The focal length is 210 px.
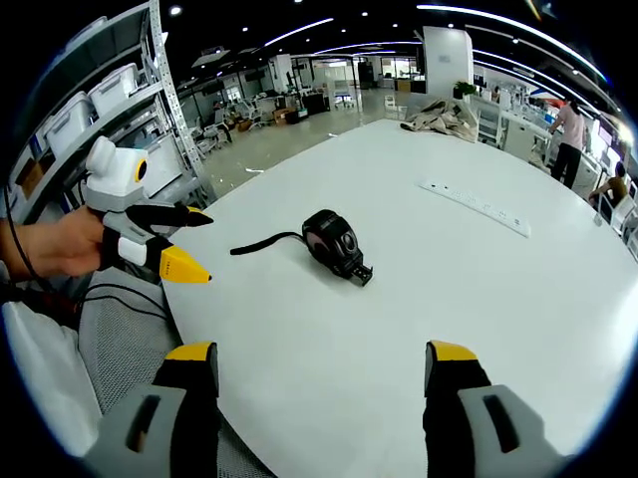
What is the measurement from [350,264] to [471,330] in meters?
0.20

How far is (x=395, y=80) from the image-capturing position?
14.204 ft

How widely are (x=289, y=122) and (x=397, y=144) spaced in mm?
4209

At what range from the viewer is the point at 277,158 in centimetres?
263.6

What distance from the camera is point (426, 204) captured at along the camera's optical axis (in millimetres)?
401

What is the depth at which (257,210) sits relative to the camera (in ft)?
1.57

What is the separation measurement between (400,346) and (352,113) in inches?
197.69

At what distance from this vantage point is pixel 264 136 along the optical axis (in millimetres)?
3677

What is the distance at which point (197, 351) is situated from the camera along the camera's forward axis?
84 mm

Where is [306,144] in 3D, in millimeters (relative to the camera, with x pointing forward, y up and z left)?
(2852, 1489, 239)

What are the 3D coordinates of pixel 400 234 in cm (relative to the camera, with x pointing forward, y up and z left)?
(35.5, 2.0, -13.7)

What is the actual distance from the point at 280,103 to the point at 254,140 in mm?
1489

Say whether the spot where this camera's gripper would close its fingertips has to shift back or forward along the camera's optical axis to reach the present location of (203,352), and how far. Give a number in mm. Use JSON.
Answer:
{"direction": "back", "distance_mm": 42}

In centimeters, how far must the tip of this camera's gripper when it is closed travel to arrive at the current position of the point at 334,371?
12.9

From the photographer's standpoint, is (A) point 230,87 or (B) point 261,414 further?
(A) point 230,87

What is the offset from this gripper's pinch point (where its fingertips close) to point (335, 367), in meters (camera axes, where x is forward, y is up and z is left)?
(0.096, -0.084, -0.011)

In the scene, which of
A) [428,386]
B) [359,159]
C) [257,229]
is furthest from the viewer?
[359,159]

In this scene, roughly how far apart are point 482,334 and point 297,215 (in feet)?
1.31

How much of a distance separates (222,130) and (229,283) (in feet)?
15.43

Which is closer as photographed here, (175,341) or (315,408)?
(315,408)

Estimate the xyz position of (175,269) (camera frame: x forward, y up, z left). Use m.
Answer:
(0.160, -0.022, 0.135)

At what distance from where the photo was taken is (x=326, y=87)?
4.28 meters

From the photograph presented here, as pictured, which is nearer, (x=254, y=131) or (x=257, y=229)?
(x=257, y=229)

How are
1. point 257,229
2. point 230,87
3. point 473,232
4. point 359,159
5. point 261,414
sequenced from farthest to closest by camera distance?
1. point 230,87
2. point 359,159
3. point 257,229
4. point 473,232
5. point 261,414

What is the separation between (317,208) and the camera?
0.44m

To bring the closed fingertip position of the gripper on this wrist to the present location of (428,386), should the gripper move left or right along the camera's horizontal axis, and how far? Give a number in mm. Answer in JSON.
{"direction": "right", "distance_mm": 46}

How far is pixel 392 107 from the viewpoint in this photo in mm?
4086
